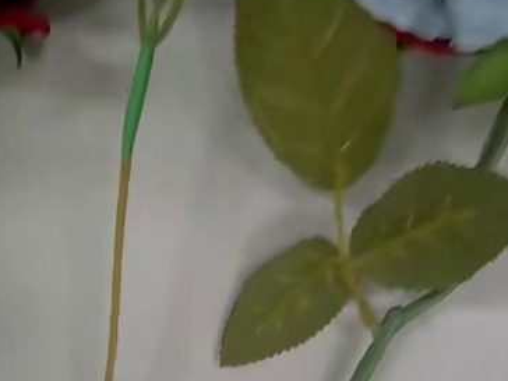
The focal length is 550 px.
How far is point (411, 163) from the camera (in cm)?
17.0
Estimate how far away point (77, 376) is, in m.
0.212
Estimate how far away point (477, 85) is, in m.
0.111
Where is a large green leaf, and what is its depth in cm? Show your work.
Location: (320, 83)
Edges: (240, 79), (398, 79)
Size in the image = 398 - 240 = 158 px
Physical size ≈ 4.3 cm
Depth = focal length * physical size / size in the image = 550 * 4.3 / 158 = 15.0 cm
